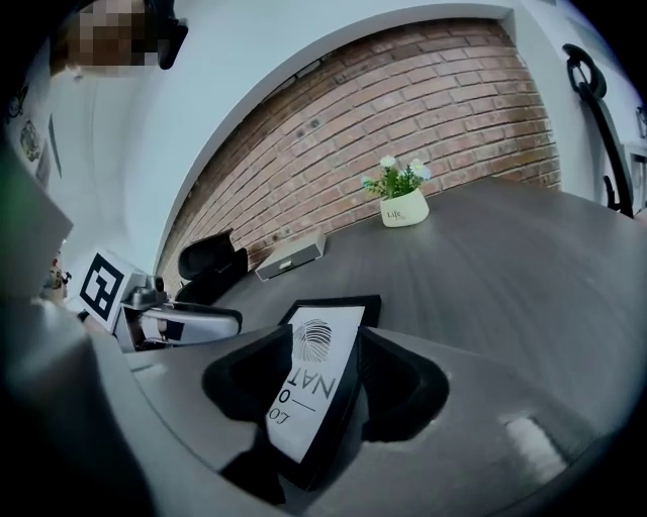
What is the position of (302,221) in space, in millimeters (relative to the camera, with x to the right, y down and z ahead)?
(-92, -143, 696)

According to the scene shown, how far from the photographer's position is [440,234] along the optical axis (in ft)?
0.812

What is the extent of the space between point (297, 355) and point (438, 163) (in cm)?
67.8

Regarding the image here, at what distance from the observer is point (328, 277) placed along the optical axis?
32.3 cm

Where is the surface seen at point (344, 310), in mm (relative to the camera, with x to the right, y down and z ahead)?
(29, 79, 199)

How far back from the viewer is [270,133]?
547 millimetres

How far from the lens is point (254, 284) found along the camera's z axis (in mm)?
528

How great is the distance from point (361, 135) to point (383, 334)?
0.619 metres

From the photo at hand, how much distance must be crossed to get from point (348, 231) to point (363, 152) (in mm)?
300

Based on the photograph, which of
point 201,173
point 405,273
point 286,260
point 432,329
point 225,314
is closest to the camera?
point 432,329

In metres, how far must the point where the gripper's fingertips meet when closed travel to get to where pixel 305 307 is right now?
0.147

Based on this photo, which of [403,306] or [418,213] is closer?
[403,306]

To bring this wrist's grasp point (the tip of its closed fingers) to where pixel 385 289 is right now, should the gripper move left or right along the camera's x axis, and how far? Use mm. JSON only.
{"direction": "right", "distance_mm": 97}

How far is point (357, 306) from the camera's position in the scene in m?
0.194

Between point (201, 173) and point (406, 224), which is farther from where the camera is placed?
point (201, 173)

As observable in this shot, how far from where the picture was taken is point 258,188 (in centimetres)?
68.5

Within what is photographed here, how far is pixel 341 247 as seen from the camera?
1.462 feet

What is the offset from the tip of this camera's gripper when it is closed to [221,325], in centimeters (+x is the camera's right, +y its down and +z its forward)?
(-9.9, 2.4, 2.9)

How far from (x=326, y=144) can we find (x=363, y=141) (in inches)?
5.57

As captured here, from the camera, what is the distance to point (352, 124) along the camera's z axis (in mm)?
456

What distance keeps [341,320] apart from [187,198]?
1335mm

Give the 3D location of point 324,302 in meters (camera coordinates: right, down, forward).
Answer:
(0.002, 0.079, 0.234)

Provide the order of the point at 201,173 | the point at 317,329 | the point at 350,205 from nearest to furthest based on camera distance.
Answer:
the point at 317,329, the point at 350,205, the point at 201,173

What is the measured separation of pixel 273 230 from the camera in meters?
0.771

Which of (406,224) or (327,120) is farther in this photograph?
(327,120)

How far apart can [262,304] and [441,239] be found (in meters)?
0.408

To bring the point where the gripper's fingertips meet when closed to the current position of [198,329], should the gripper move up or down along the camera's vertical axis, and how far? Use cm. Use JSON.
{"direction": "down", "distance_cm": 2.6}
